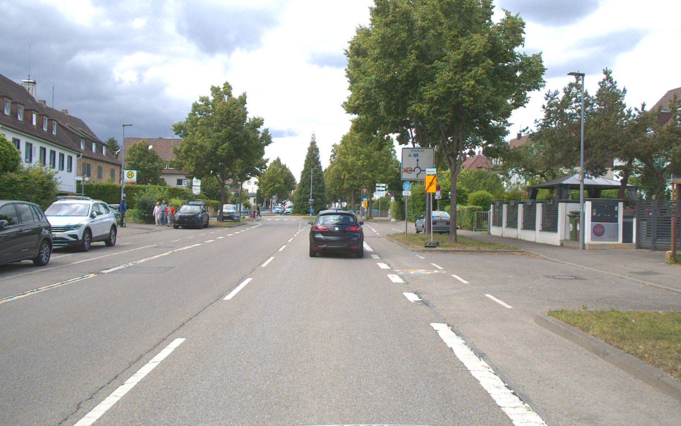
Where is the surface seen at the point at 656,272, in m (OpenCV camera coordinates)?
(7.68, 1.37, 14.22)

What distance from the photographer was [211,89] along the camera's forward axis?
48433mm

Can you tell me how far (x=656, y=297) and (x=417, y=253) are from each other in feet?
33.2

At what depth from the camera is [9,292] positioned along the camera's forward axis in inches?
399

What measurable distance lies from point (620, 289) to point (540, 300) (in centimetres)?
268

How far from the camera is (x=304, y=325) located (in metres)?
7.69

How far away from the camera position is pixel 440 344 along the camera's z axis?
21.8ft

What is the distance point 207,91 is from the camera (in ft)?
161

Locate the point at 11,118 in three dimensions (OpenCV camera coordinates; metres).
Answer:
(-23.57, -6.48, 42.25)

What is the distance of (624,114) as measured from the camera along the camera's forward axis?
63.7ft

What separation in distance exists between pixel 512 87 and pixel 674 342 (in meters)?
18.0

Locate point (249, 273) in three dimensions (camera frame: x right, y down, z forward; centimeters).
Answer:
(-212, 134, 1361)

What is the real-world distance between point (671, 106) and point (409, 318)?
59.2ft

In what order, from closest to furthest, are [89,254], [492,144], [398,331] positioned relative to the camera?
[398,331], [89,254], [492,144]

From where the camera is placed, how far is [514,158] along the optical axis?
95.2ft

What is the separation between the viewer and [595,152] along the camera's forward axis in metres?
20.5

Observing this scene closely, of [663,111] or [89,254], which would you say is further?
[663,111]

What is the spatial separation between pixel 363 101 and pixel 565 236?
9.59m

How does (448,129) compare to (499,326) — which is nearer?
(499,326)

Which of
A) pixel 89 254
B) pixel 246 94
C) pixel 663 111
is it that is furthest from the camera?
pixel 246 94

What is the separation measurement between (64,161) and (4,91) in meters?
7.89

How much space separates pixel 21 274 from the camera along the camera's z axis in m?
12.9

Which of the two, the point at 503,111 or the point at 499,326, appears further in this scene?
the point at 503,111
